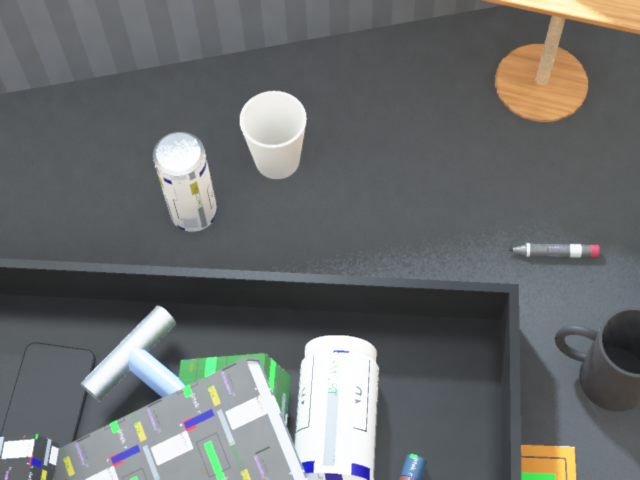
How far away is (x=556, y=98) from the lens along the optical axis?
133.8cm

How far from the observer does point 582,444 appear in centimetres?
116.0

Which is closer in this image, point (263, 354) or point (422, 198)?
point (263, 354)

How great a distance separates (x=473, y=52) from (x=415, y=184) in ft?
0.649

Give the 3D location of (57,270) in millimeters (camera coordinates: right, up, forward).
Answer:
(-272, -32, 1178)

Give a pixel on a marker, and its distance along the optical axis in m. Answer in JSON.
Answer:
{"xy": [558, 250], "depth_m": 1.244}

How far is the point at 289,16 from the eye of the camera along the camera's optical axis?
1347 millimetres

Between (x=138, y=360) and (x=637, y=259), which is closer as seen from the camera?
(x=138, y=360)

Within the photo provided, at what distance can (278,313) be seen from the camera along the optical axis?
1.227m

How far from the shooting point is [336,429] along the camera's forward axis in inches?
42.78

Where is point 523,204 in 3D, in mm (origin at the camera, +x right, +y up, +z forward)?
(230, 40, 1285)

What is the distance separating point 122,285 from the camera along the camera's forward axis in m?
1.202

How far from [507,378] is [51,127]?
61.0 cm

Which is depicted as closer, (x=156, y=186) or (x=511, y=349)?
(x=511, y=349)

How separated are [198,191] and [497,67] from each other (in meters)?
0.411

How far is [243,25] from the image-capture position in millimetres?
1345

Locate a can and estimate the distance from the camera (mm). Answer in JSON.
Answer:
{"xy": [185, 181], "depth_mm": 1174}

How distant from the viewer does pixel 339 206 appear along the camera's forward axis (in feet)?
4.230

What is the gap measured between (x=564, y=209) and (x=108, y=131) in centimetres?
53.6
